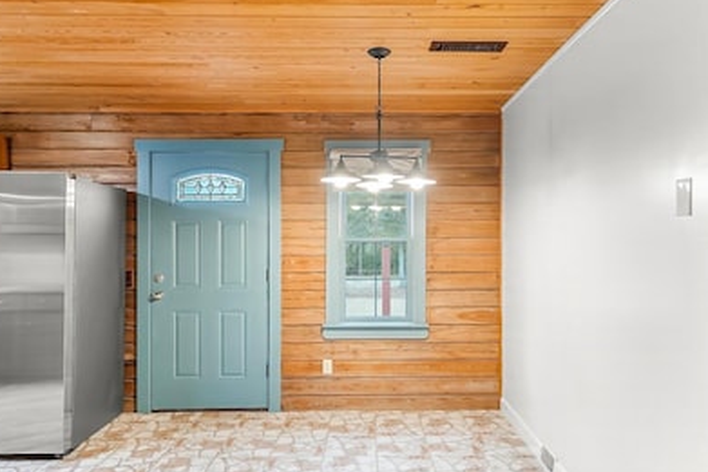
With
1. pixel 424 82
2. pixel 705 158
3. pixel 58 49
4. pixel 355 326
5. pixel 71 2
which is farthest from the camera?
pixel 355 326

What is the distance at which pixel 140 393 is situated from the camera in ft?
16.9

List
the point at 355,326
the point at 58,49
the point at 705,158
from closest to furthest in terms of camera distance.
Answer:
1. the point at 705,158
2. the point at 58,49
3. the point at 355,326

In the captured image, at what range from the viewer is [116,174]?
5200 millimetres

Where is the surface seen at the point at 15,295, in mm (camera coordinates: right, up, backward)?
(-2137, -377, -4114)

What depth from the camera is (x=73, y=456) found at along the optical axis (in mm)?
4148

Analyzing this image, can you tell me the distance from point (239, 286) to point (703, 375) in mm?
3773

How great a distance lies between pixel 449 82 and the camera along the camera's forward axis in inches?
163

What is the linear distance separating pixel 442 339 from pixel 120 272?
2595 mm

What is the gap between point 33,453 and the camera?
409 centimetres

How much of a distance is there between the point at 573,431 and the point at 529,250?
130 cm

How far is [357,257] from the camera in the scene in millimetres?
5227

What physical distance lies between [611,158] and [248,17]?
176 cm

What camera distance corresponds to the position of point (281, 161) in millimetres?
5162

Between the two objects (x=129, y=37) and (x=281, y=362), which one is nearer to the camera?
(x=129, y=37)

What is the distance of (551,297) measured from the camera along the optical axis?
3.69m

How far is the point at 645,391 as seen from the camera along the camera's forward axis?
2.40 metres

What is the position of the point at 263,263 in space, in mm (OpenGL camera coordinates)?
(-723, -218, -5148)

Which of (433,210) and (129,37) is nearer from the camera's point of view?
(129,37)

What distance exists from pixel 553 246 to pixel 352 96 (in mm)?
1841

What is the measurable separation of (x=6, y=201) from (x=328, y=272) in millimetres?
2309

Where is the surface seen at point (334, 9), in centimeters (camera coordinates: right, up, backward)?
(-9, 101, -283)

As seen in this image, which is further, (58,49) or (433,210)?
(433,210)
